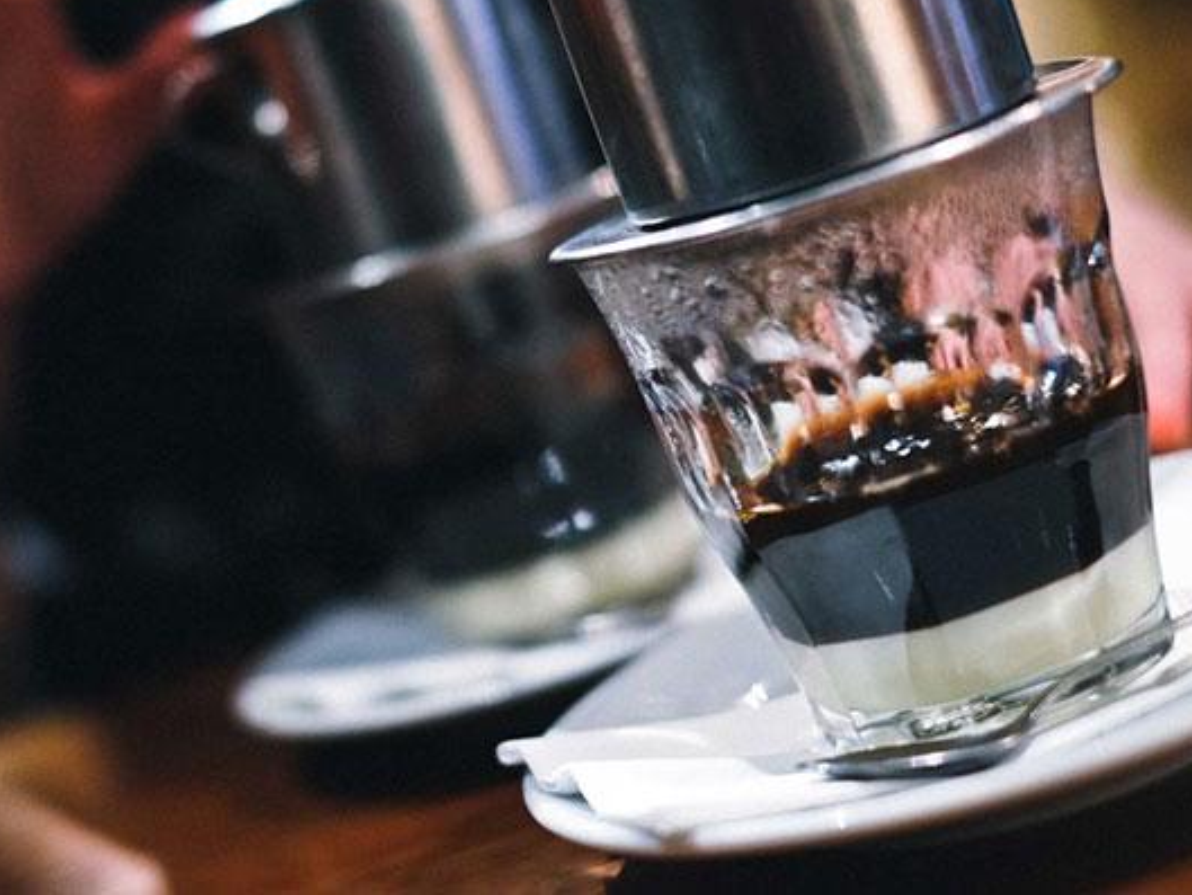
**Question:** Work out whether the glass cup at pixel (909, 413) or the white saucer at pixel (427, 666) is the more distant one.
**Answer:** white saucer

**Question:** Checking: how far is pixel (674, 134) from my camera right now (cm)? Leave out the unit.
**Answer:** 41.5

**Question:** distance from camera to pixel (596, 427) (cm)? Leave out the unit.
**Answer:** 59.0

